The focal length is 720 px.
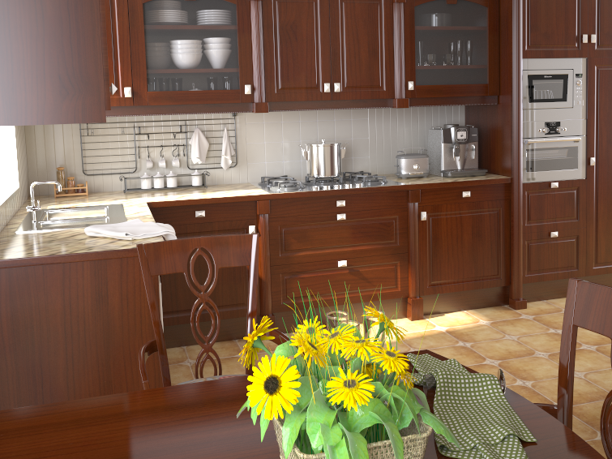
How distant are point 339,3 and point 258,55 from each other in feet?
1.87

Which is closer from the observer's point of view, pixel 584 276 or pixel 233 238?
pixel 233 238

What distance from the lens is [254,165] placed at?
4.49 metres

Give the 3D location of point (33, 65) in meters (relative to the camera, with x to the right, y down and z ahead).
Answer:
(-0.91, -0.55, 2.39)

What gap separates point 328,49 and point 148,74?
3.33 feet

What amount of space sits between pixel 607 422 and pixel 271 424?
0.62m

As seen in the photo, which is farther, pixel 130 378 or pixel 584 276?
pixel 584 276

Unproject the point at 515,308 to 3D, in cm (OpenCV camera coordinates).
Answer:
(129, 48, 440)

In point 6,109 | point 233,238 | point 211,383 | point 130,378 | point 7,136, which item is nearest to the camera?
point 211,383

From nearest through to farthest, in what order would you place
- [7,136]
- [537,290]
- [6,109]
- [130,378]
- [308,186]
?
[6,109] → [130,378] → [7,136] → [308,186] → [537,290]

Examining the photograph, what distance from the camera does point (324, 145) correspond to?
4185mm

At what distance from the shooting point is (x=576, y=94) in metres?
4.39

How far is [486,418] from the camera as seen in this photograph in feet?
4.06

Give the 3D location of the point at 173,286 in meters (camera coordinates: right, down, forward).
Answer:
(-0.71, 0.30, 3.89)

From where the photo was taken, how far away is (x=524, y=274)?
4479 millimetres

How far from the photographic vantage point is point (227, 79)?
12.8ft

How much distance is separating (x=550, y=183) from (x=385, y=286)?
1248 millimetres

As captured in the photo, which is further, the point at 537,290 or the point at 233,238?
the point at 537,290

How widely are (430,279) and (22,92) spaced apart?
267 centimetres

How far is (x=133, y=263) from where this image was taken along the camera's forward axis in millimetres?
2569

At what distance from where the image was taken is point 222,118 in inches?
172

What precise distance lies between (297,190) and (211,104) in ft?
2.21

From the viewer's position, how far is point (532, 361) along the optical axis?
140 inches
